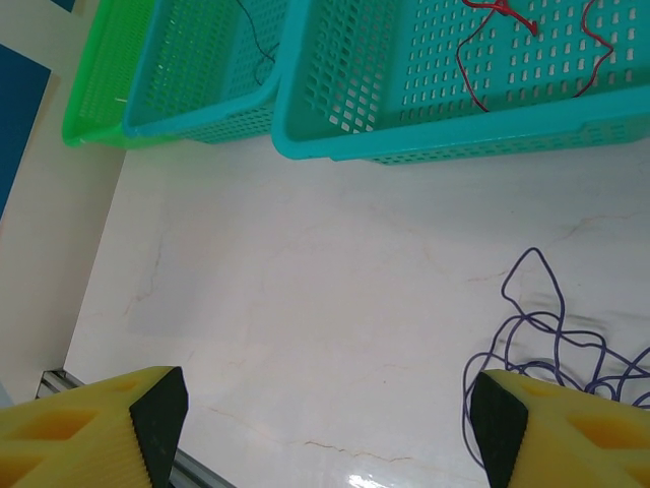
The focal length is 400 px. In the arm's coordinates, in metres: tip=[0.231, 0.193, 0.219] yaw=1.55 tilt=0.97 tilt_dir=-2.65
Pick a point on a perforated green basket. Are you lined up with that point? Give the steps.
Perforated green basket: pixel (373, 88)
Where the gripper would land if lowered vertically: (519, 385)
Error right in the image ≈ -0.079 m
Error up in the image ≈ 0.249 m
Image right, in the arm's axes = (cos(yaw), sin(yaw)) = (cos(1.55), sin(1.55)) = (0.021, 1.000)
Image up, in the arm's axes = (-sin(yaw), cos(yaw)) = (-1.000, 0.021)
Move = error right × image right + error up × image up = -0.079 × (0.021, 1.000) + 0.249 × (-1.000, 0.021) = (-0.251, -0.074) m
Goal = tip + move = (0.231, 0.193) + (-0.251, -0.074) = (-0.020, 0.119) m
Distance to move = √((-0.251)² + (-0.074)²) = 0.262 m
Lined up (within 0.02 m)? 0.262 ≥ 0.02, so no
